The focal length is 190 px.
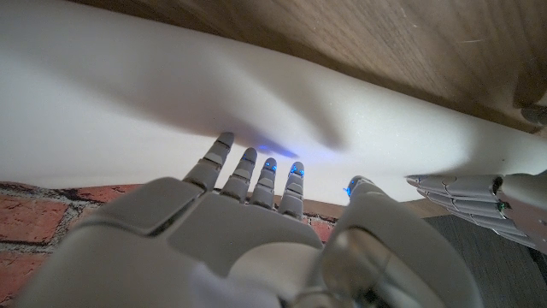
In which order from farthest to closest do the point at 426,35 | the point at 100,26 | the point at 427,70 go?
the point at 427,70 → the point at 426,35 → the point at 100,26

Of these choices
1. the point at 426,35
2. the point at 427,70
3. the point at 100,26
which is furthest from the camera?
the point at 427,70

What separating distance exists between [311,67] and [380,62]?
0.200ft

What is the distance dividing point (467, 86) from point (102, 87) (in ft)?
0.98

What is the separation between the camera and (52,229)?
0.28 meters

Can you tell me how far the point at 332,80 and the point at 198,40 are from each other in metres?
0.10

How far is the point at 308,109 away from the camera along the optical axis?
0.16 m

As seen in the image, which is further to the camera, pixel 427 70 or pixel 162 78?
pixel 427 70

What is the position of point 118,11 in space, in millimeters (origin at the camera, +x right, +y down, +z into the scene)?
(-100, -87, 120)

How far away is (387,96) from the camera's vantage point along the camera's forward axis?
0.520 ft

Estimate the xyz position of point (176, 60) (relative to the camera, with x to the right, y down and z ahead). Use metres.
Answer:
(-0.067, -0.062, 0.127)

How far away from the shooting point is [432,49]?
0.14 meters

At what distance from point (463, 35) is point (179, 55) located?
0.645ft

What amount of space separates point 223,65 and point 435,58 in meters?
0.16

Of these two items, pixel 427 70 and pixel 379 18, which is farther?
pixel 427 70

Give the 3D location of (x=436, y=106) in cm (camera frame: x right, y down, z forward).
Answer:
(14.6, -4.6, 17.4)

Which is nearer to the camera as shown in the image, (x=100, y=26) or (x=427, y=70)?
(x=100, y=26)

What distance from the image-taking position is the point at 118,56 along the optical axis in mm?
123

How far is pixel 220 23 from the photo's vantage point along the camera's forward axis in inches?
5.09

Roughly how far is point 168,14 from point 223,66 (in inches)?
1.72

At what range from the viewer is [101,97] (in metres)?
0.14

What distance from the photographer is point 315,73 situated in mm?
141

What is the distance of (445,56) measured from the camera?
0.482ft
